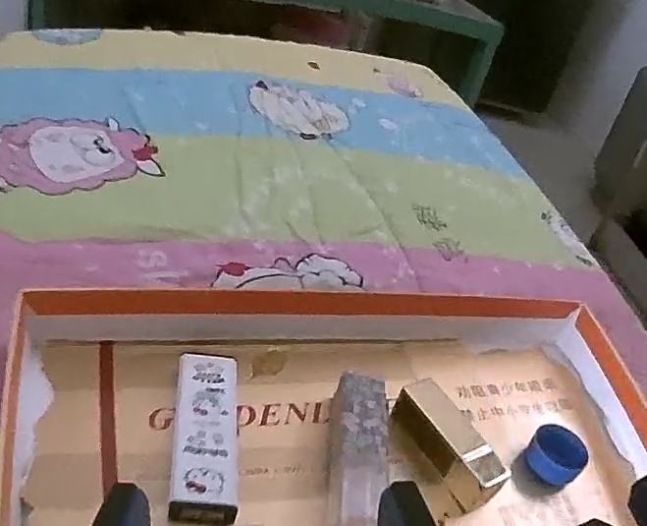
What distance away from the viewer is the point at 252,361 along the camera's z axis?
27.3cm

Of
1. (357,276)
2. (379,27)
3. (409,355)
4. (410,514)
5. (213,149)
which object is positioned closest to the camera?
(410,514)

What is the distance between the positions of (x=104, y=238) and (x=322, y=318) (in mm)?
132

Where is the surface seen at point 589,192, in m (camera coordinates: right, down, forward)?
(0.913, -0.261, 1.923)

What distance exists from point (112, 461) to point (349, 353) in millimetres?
127

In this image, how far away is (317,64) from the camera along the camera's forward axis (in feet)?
2.029

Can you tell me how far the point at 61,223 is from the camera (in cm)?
32.1

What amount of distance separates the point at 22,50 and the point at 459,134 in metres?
0.434

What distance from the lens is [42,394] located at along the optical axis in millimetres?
227

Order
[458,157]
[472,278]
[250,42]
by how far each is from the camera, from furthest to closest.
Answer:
[250,42] > [458,157] > [472,278]

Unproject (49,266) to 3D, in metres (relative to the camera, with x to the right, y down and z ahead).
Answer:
(-0.142, -0.001, 0.291)

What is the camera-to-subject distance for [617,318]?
0.397 metres

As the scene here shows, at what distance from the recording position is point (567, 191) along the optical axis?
1.871 metres

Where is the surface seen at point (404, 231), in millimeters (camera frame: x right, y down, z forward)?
(54, -21, 400)

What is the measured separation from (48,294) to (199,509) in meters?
0.111

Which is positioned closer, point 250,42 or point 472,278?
point 472,278

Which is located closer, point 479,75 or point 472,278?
point 472,278

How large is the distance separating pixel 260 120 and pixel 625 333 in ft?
1.053

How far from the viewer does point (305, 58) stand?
0.627 meters

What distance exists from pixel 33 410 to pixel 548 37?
233.8 centimetres

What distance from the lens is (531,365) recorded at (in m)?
0.323

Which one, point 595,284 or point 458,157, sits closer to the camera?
point 595,284

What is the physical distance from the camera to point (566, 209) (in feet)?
5.783
